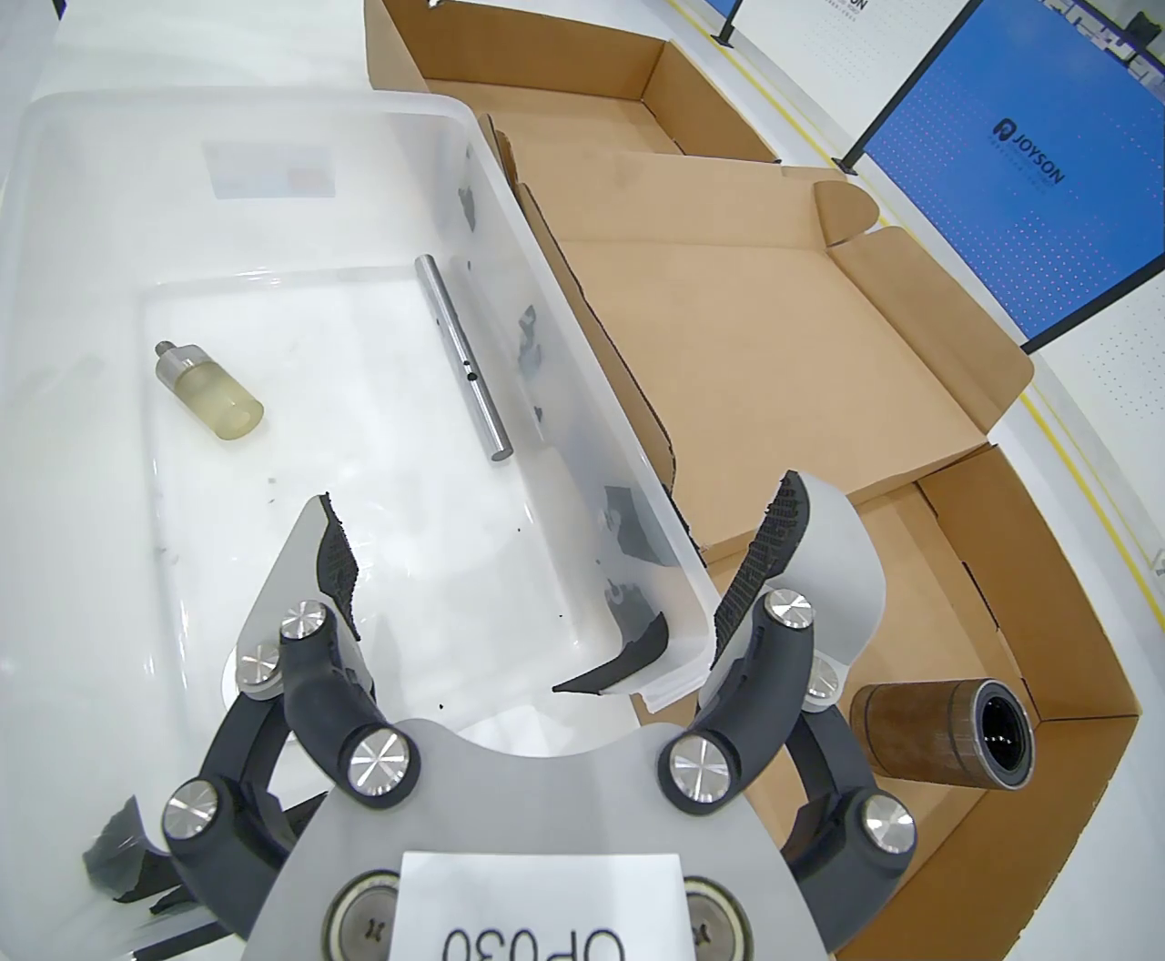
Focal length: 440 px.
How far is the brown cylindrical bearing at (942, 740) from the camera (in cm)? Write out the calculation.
True size ≈ 4.8 cm
Edges: (942, 682), (942, 783)
Apparent size = 783 - 682 = 101 px
Distance from the camera = focal length * true size / apparent size = 440 * 4.8 / 101 = 20.9 cm
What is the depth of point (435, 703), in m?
0.197
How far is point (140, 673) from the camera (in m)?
0.173
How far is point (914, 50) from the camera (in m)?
1.854
